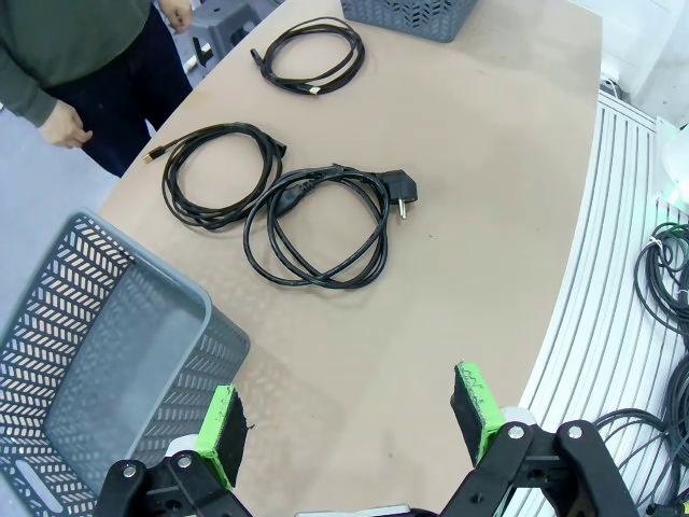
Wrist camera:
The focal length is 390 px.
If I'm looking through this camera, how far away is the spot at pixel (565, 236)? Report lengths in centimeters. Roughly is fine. 41 centimeters
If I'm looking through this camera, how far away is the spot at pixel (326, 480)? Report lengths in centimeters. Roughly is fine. 34 centimeters
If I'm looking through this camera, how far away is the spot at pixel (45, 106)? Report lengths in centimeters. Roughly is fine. 54 centimeters
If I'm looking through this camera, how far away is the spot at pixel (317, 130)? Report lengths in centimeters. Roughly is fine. 50 centimeters
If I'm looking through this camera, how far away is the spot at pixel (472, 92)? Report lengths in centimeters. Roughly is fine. 50 centimeters
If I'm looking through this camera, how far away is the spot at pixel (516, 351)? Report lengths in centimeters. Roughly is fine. 37 centimeters
